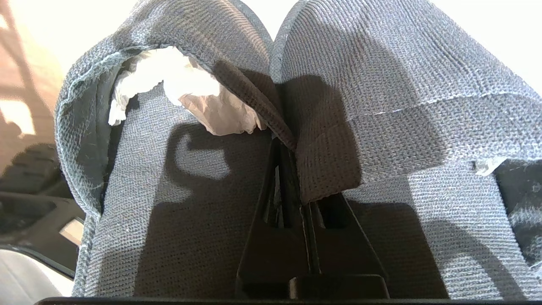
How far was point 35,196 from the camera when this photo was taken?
0.291m

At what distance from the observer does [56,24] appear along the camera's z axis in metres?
0.382

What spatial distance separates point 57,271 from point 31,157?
0.211 metres

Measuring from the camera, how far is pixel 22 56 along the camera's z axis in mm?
401

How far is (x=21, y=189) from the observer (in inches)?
12.62

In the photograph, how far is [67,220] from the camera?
0.267 meters

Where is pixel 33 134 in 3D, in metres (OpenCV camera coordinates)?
(-0.392, -0.030, 0.448)

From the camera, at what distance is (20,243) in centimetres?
22.7

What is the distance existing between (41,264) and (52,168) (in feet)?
0.581

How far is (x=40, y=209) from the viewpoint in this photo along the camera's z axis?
27.7 centimetres

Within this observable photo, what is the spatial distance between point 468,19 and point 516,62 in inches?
3.92

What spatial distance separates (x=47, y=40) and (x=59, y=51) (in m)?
0.020

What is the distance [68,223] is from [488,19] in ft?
1.831

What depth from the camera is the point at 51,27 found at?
384mm

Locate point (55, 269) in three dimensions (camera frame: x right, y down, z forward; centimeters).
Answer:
(-18.4, 9.9, 23.2)

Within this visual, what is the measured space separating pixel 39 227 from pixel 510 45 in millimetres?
599

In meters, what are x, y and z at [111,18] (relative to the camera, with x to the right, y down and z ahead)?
(-0.220, -0.187, 0.376)

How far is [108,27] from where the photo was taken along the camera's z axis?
380mm
